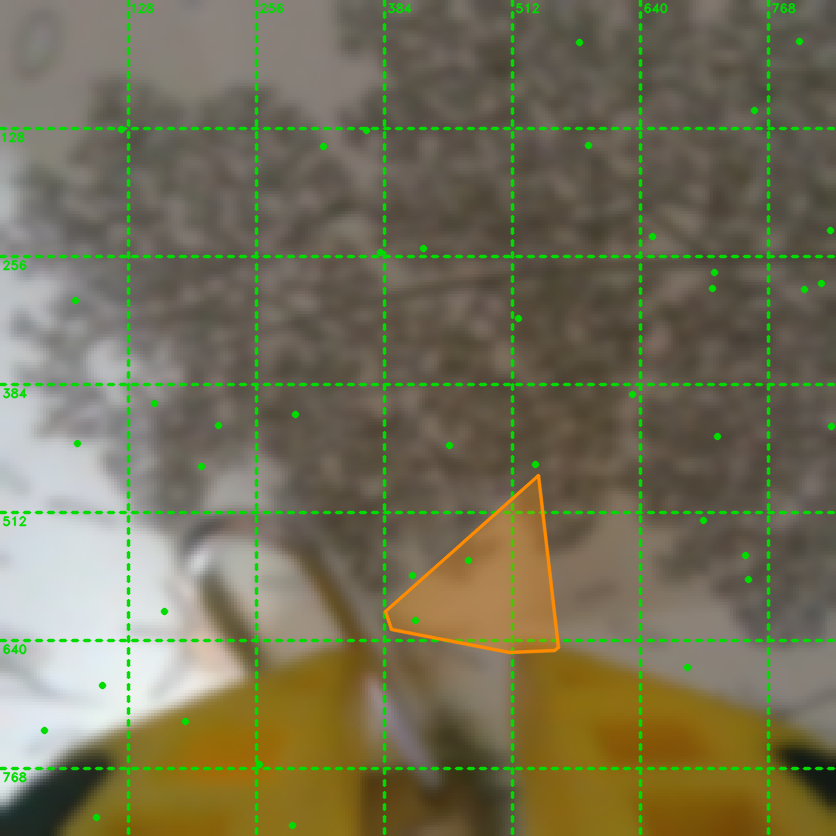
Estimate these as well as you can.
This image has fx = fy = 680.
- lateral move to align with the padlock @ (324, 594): left 0.7 in
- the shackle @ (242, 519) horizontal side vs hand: left
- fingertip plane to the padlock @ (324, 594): 0.4 in
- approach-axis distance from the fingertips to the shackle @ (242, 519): 0.5 in
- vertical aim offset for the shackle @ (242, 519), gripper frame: up 0.7 in
